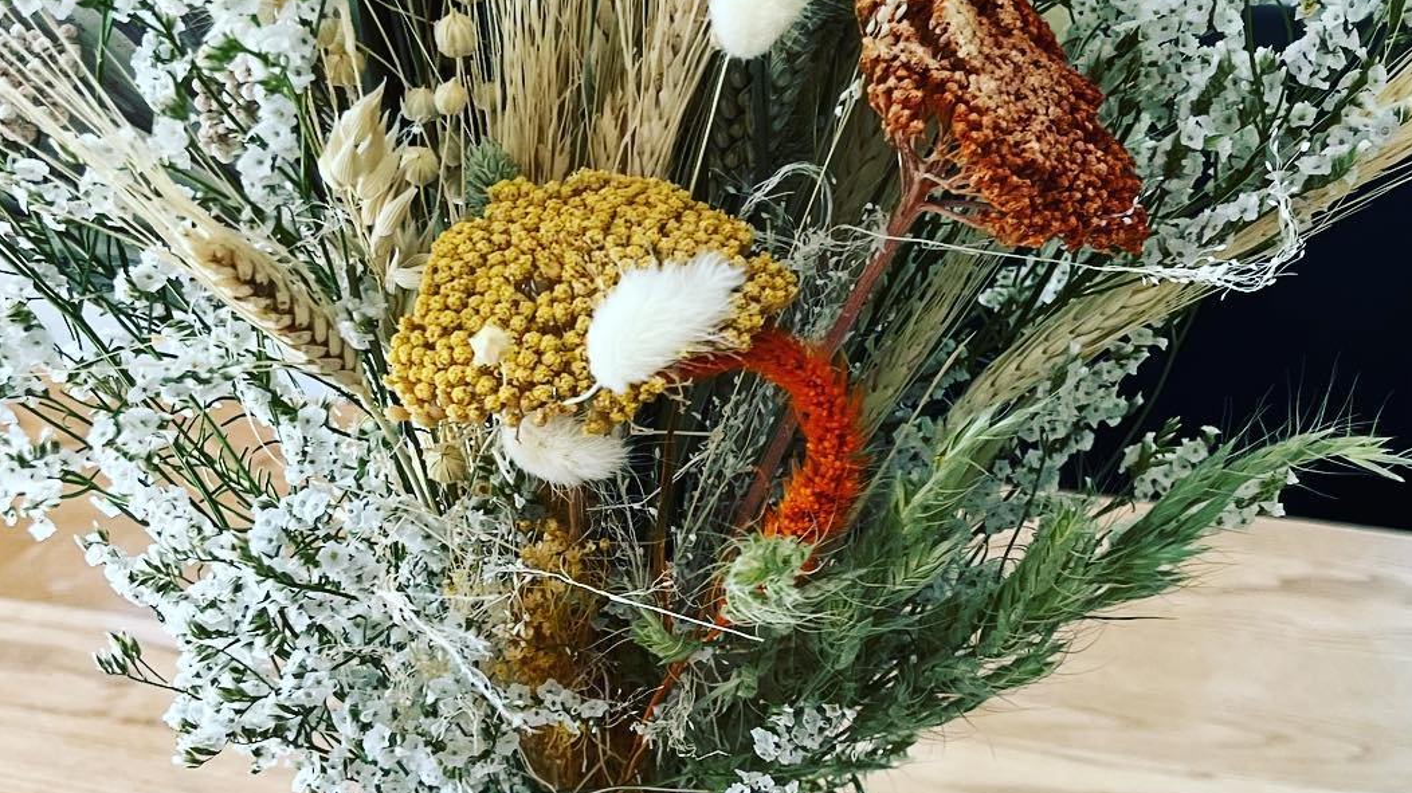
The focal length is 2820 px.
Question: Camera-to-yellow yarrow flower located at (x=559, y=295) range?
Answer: 63.9 centimetres

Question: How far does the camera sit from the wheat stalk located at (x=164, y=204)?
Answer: 70.3 centimetres

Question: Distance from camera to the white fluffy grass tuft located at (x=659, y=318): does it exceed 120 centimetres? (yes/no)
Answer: no

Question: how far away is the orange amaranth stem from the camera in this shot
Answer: 67.7 centimetres

